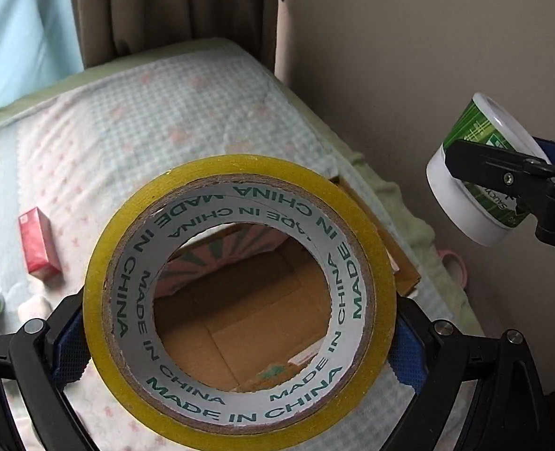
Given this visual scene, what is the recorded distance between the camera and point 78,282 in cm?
33.5

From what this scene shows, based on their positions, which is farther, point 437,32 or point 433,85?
point 433,85

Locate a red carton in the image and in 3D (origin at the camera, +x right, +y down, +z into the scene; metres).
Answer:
(39, 243), at (-0.329, 0.039, 0.307)

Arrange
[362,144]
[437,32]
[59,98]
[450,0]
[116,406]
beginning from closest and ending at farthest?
[116,406], [450,0], [437,32], [59,98], [362,144]

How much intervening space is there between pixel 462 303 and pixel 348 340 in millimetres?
458

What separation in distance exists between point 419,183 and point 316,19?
18.86 inches

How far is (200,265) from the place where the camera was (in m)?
0.336

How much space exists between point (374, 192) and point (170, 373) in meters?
0.456

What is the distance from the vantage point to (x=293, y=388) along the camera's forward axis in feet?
0.296

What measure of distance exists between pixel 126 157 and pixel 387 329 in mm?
479

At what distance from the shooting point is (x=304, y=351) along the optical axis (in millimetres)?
302

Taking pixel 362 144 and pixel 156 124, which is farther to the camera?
pixel 362 144

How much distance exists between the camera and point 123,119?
47.4cm

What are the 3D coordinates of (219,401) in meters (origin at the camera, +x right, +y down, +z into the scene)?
(-0.017, 0.061, 0.084)

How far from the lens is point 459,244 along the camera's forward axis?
0.570 metres

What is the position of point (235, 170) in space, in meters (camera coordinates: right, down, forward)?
(-0.013, -0.017, 0.089)

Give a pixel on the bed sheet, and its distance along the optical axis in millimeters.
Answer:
(146, 123), 475 millimeters

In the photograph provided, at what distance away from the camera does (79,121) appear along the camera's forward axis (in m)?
0.452

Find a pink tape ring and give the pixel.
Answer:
[455, 264]

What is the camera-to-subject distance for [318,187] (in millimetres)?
90

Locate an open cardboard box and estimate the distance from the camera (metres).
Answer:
(240, 335), 0.347 metres
